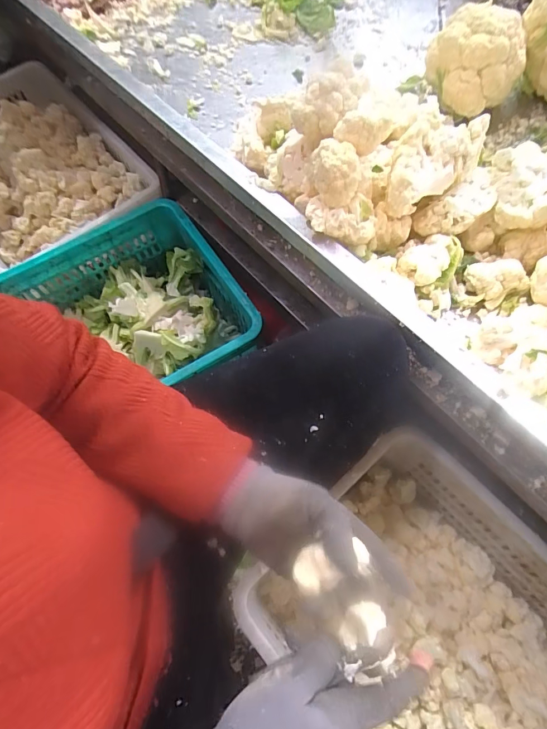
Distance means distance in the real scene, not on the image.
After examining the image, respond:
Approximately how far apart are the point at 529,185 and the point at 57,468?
60.0cm

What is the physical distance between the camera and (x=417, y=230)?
540 mm

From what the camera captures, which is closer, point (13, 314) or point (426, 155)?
point (13, 314)

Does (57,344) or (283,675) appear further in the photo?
(57,344)

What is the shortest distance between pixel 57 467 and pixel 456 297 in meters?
0.51

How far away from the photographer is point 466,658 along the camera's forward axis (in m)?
0.55

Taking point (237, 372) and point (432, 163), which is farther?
point (432, 163)

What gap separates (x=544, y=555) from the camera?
1.574ft

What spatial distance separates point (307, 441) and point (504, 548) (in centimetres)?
39.7

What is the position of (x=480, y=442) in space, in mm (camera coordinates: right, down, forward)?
(245, 93, 443)

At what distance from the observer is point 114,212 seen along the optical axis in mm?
768

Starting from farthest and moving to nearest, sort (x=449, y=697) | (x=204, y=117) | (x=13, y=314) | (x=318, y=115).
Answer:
(x=204, y=117)
(x=449, y=697)
(x=318, y=115)
(x=13, y=314)

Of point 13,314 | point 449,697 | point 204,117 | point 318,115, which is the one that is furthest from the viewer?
point 204,117

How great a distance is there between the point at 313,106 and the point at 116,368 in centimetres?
37.1

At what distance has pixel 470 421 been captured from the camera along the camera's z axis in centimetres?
45.0

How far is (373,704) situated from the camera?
0.24 meters

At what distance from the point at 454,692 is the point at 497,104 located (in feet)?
3.02

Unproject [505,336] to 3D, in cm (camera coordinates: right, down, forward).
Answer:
(26.7, -3.0, 43.9)

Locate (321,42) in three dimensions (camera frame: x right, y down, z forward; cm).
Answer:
(9.4, -61.2, 79.7)

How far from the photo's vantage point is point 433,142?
499 mm

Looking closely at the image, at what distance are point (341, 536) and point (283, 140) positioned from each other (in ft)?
1.67

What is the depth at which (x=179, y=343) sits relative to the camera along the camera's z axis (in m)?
0.71

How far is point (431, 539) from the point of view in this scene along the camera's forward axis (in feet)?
2.08
